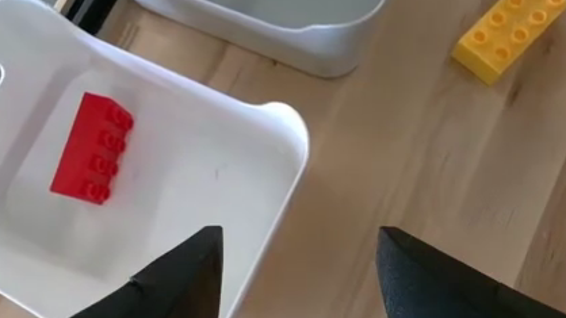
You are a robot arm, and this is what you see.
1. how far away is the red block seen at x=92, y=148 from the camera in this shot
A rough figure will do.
258mm.
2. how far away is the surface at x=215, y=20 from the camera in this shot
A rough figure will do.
269mm.
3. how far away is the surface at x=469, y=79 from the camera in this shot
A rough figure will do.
280mm.
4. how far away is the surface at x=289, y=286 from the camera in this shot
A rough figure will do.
261mm.
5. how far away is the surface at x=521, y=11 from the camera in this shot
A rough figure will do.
267mm.
